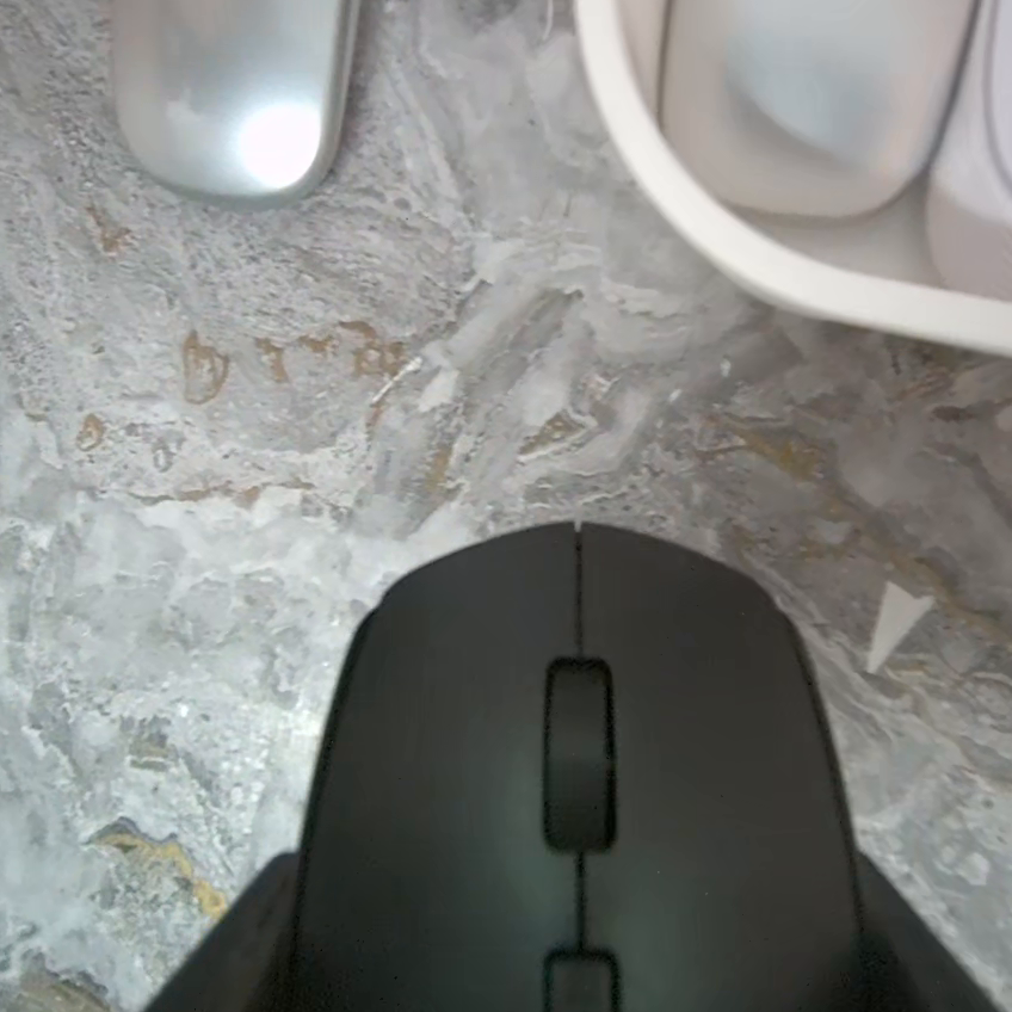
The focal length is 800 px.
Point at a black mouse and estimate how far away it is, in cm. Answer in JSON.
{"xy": [616, 915], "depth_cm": 7.1}
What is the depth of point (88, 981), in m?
0.196
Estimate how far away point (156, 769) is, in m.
0.195
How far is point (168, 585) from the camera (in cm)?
19.7
